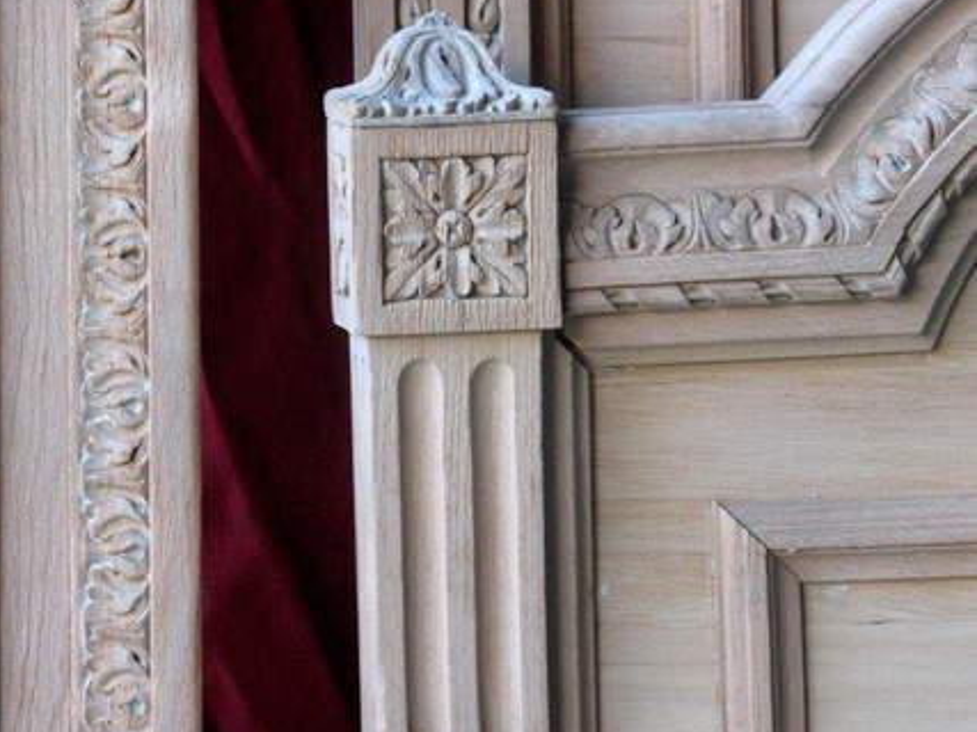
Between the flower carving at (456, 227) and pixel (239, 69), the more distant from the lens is pixel (239, 69).
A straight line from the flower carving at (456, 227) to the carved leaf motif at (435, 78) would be 5.8 cm long.
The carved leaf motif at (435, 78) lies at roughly 115.3 cm from the camera.
